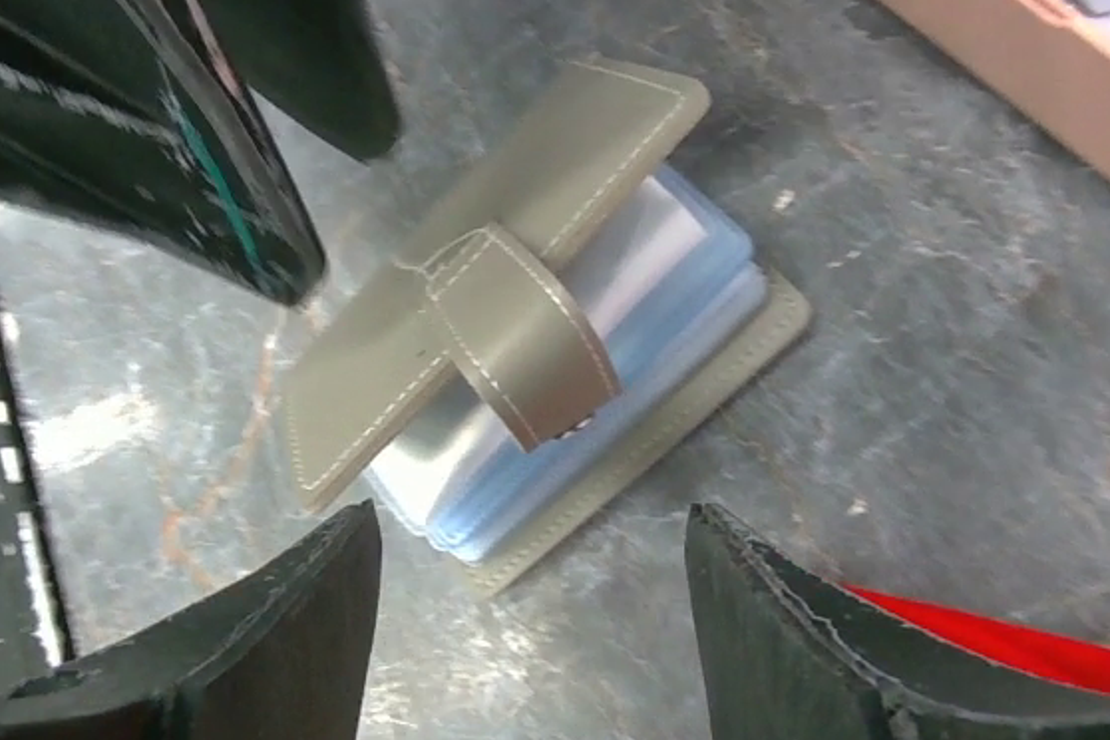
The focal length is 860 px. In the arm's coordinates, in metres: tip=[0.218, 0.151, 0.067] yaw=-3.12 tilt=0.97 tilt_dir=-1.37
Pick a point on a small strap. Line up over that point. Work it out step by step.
Small strap: at (524, 347)
Spot straight below the gripper: (599, 509)
Error right in the image ≈ 0.003 m
Error up in the image ≈ 0.028 m
Image right, in the arm's axes = (cos(yaw), sin(yaw)) = (cos(-3.12), sin(-3.12)) = (-1.000, -0.022)
Image up, in the arm's axes = (-sin(yaw), cos(yaw)) = (0.022, -1.000)
Move = error right · image right + error up · image up = 0.003 · (-1.000, -0.022) + 0.028 · (0.022, -1.000) = (-0.002, -0.028) m
Target = tip + move = (0.218, 0.151) + (-0.002, -0.028) = (0.216, 0.123) m
Length of the move = √((-0.002)² + (-0.028)²) = 0.028 m
Lined up before moving (within 0.02 m)? 0.028 ≥ 0.02, so no
